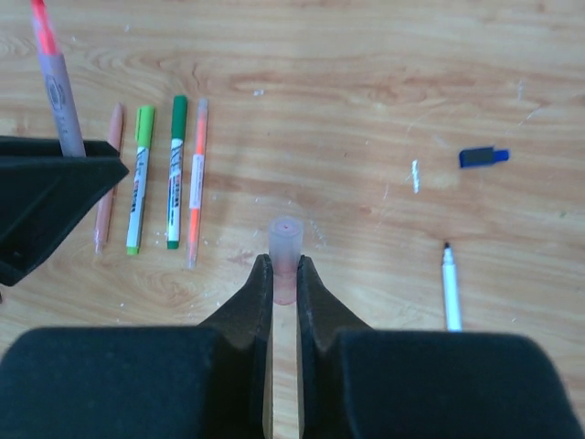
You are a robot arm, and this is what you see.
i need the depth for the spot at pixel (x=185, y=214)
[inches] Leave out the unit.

13

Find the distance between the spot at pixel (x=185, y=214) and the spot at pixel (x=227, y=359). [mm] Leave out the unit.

295

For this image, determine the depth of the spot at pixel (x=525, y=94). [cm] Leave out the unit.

27

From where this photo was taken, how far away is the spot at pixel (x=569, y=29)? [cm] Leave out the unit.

27

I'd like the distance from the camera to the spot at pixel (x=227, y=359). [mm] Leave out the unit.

42

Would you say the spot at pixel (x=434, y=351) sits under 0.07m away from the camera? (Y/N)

Y

